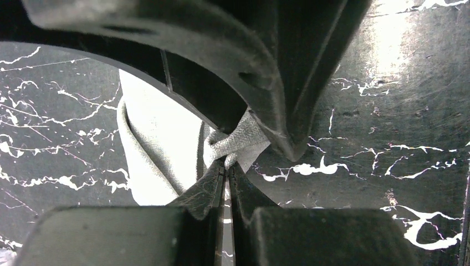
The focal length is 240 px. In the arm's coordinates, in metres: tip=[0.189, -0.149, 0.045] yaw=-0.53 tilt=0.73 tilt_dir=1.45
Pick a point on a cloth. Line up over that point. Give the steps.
Cloth: pixel (173, 146)
Going straight down, the gripper lands at: (242, 149)
Error right in the picture ~ -0.049 m
Error up in the picture ~ 0.001 m
Picture right, in the arm's axes = (cos(yaw), sin(yaw)) = (cos(-0.53), sin(-0.53)) = (0.863, -0.506)
Picture up, in the arm's axes = (-sin(yaw), cos(yaw)) = (0.506, 0.863)
Move = error right * picture right + error up * picture up = -0.049 * (0.863, -0.506) + 0.001 * (0.506, 0.863) = (-0.042, 0.026) m
Target = tip + move = (0.189, -0.149) + (-0.042, 0.026) = (0.147, -0.123) m
Length of the move = sqrt((-0.042)**2 + 0.026**2) = 0.049 m
Already lined up (within 0.02 m)? 0.049 >= 0.02, so no
